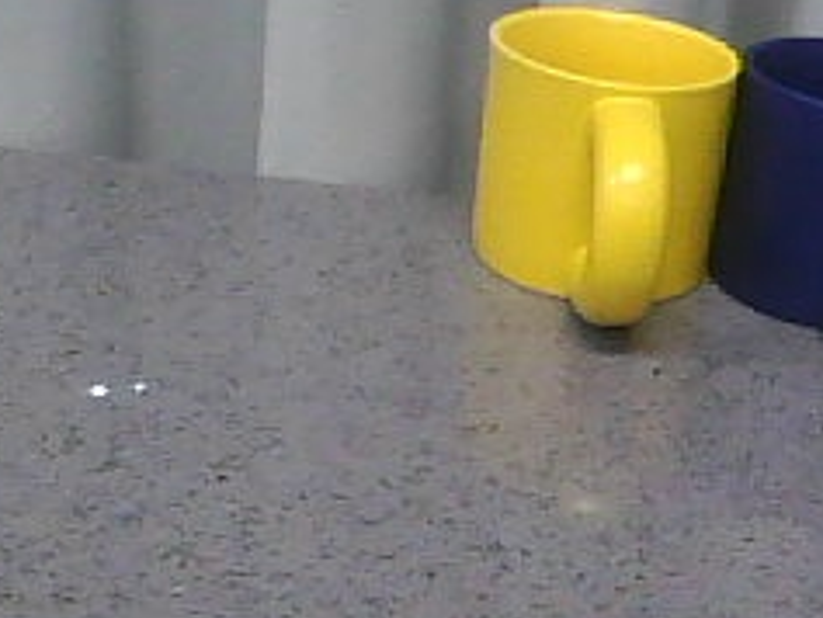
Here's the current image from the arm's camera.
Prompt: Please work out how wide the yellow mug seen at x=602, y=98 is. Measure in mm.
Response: 84 mm

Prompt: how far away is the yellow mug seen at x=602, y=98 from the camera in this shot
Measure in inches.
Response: 22.0 in

